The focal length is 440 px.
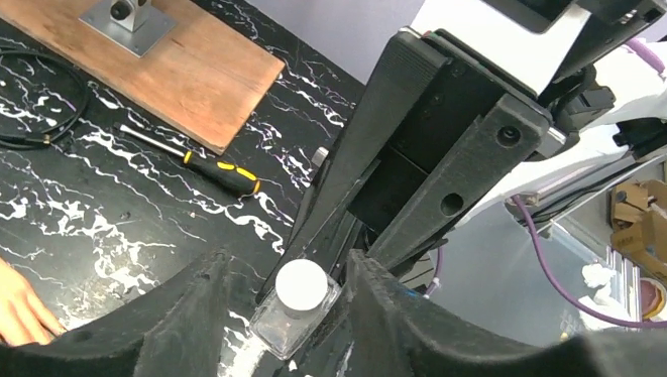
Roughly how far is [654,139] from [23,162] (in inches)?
26.57

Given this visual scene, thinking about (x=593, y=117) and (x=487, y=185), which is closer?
(x=487, y=185)

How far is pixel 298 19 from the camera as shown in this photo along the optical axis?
0.772 m

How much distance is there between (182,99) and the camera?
59.9cm

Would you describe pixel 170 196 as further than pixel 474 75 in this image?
Yes

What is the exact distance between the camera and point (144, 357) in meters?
0.061

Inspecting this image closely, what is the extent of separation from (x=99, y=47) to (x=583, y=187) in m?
0.789

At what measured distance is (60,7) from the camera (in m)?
0.574

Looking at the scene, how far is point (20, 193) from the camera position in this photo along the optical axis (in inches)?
17.71

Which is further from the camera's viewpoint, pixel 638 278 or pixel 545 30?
pixel 638 278

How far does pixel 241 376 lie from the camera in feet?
1.564

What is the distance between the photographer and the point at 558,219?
82.3 centimetres

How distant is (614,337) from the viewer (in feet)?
0.117

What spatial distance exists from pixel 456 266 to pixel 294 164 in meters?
0.309

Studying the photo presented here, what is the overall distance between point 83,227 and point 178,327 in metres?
0.463

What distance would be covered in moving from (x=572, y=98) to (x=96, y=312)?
464mm

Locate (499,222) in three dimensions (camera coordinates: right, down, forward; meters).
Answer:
(0.302, 0.062, 0.825)

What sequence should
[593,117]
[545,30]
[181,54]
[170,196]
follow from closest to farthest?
[545,30] → [593,117] → [170,196] → [181,54]

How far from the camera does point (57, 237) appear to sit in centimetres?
44.8

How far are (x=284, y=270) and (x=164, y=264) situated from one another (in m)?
0.408

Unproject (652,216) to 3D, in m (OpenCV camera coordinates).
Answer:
(1.644, 0.146, 2.394)

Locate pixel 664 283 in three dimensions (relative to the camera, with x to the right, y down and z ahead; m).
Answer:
(1.771, 0.515, 2.475)

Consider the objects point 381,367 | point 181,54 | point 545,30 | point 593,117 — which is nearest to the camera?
point 381,367
